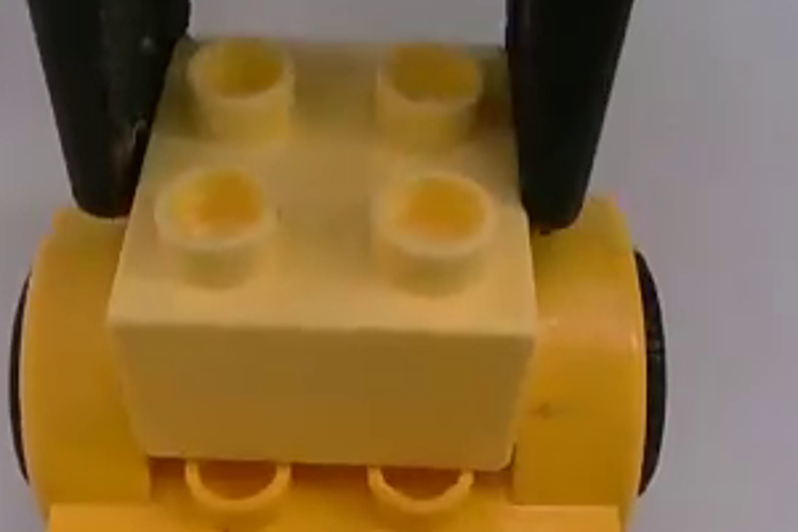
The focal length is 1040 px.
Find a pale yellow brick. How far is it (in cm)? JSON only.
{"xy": [323, 344], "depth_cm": 7.8}
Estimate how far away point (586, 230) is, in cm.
9.7
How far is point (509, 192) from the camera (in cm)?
8.4
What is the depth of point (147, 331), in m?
0.078
